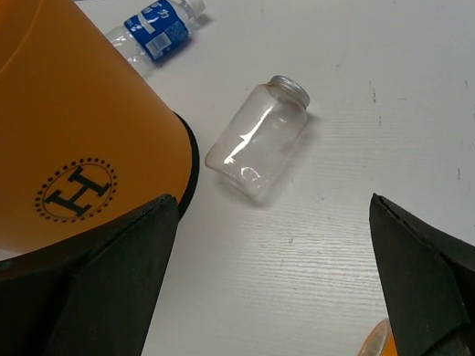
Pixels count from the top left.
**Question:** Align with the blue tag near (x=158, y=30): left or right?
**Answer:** left

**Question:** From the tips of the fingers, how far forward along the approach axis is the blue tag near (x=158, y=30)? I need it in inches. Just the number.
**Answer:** 14.9

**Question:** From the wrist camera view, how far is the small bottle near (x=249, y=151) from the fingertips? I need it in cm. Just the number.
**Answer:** 24.3

